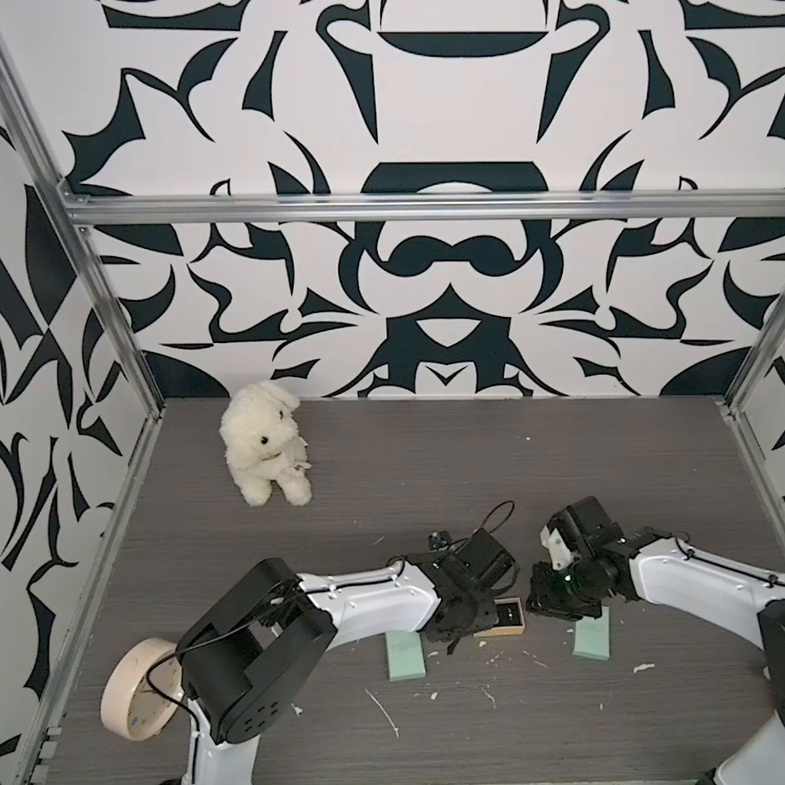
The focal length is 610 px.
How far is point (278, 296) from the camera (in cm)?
108.4
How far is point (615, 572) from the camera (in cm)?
68.7
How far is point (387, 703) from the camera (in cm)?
86.1
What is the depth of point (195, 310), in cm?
110.7
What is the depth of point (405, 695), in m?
0.872
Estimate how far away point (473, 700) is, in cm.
87.1
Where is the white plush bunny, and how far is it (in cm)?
(263, 447), 94.5 cm
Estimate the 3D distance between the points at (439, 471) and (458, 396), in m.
0.203
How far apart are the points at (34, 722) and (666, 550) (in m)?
0.903
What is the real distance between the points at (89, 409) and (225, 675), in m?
0.741
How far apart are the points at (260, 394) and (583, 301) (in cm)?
59.0
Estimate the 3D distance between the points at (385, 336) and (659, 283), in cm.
49.8
